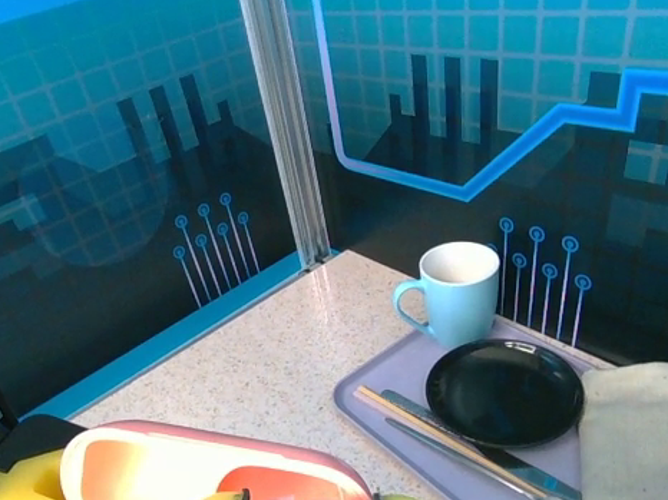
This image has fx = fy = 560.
### Suppose the light-blue cup gets flicked horizontally so it leaves the picture as soon as possible. Does it go right or left?
(A) right (B) left
A

### Of right or left, which half of the picture contains the light-blue cup?
(A) right (B) left
A

